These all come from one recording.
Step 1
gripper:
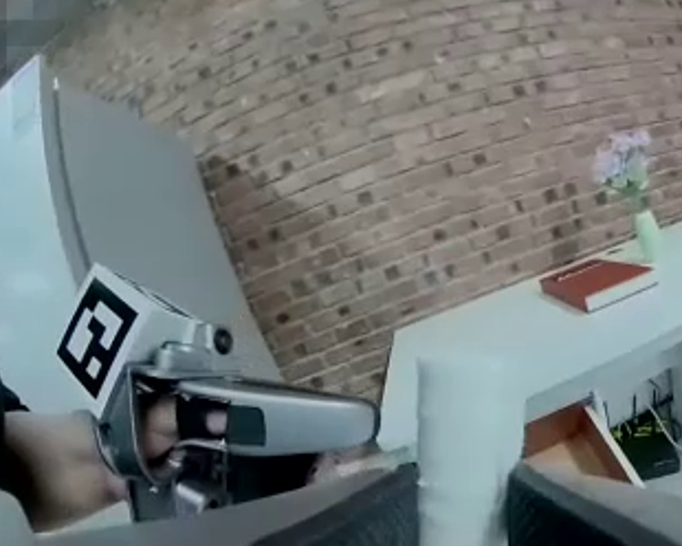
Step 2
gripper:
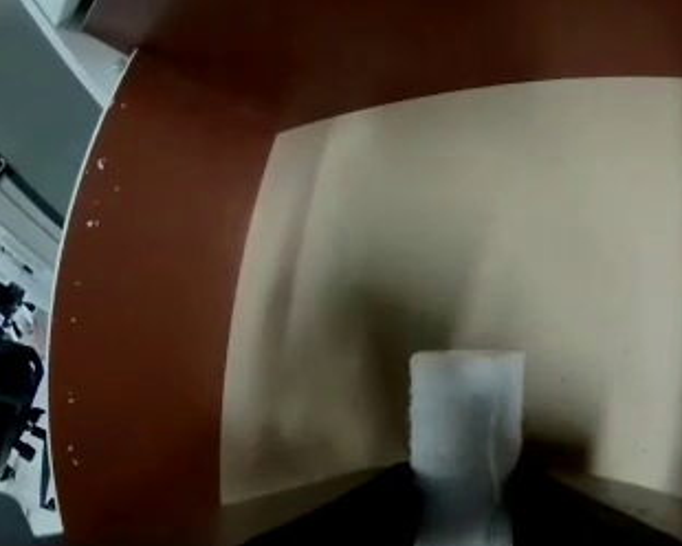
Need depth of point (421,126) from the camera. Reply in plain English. 0.161 m, roughly.
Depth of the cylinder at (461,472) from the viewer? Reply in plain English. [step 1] Estimated at 0.093 m.
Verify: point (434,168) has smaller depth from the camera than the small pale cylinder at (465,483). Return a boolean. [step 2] false
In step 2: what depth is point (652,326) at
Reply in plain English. Looks like 0.083 m.
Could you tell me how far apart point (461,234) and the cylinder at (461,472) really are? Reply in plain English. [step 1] Roughly 0.993 m in a straight line.
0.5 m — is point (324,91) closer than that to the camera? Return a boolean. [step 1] false
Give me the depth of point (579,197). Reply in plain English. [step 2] The depth is 0.109 m.
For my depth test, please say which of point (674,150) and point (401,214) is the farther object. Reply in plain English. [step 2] Point (401,214) is the more distant one.
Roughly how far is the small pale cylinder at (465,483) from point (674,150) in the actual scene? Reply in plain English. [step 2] They're about 0.153 m apart.
